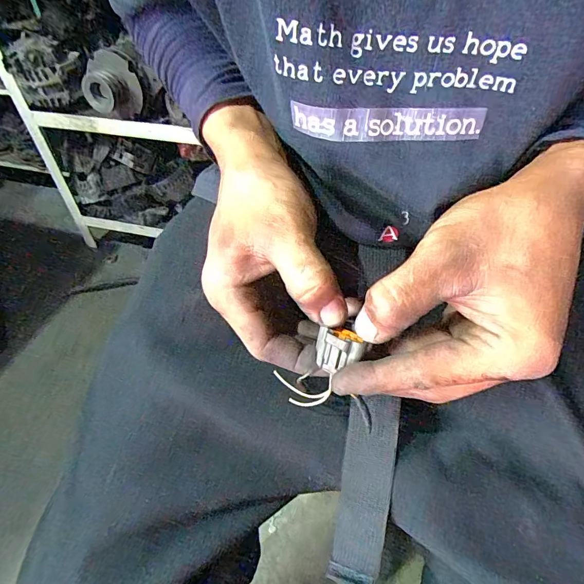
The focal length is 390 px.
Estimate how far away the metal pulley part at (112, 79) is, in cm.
92.0
